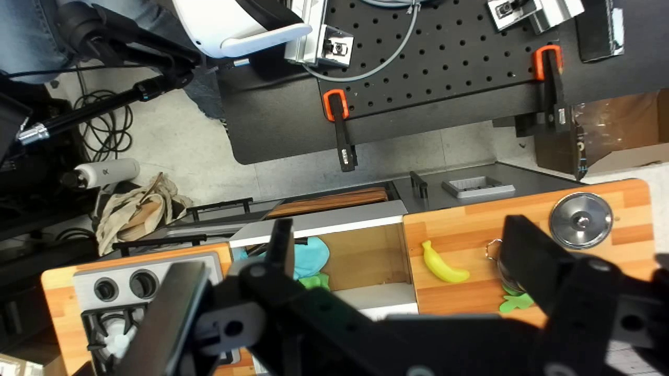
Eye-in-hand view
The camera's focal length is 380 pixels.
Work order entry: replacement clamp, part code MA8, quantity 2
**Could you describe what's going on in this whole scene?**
This is a view looking down on a cluttered lab or workshop, with a toy-like kitchen counter that has a stove, an open drawer and wooden worktops. A black perforated board with orange-tipped clamps sits across from it, and dark gripper parts fill the lower part of the view. Someone in jeans is partly visible at the upper left.

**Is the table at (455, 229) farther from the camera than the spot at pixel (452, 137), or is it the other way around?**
spot at pixel (452, 137)

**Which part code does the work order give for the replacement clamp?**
The part code for the replacement clamp is MA8.

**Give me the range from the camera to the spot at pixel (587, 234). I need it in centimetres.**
63.9

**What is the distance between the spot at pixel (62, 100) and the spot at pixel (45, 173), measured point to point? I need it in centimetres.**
26.9

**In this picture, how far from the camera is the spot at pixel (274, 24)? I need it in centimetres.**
42.5

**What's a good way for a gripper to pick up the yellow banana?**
Gently, around its middle.

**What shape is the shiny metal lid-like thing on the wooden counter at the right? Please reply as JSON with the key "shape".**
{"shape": "round"}

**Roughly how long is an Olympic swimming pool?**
50 metres

